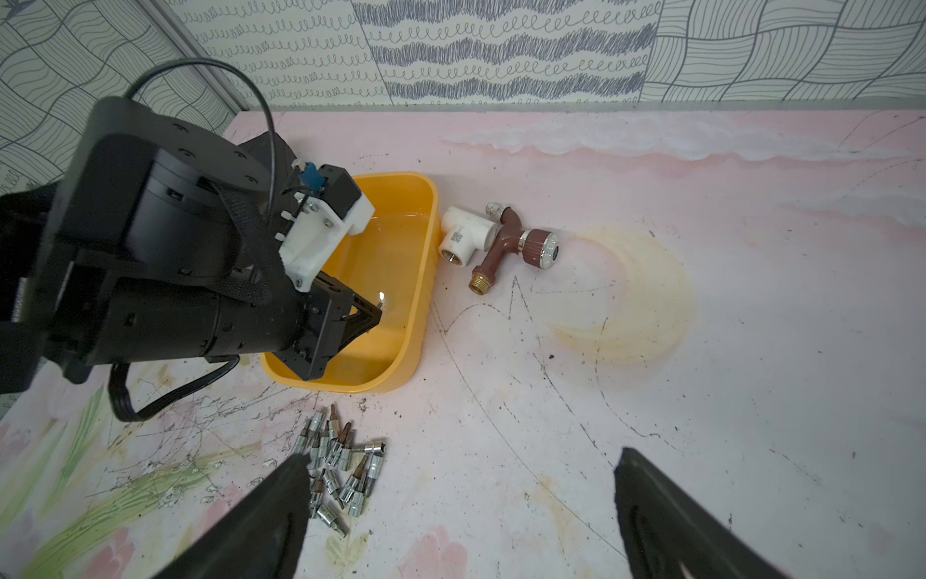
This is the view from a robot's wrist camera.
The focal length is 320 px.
Measure the gap from the fingertips to the white pipe fitting located at (x=470, y=232).
About 297 mm.

How far do I need to slide sideways to line up with the brown tap located at (x=535, y=244)?
79 mm to the right.

If we only count the gripper's forward direction, how far is the brown tap located at (x=535, y=244) from the fingertips?
About 261 mm.

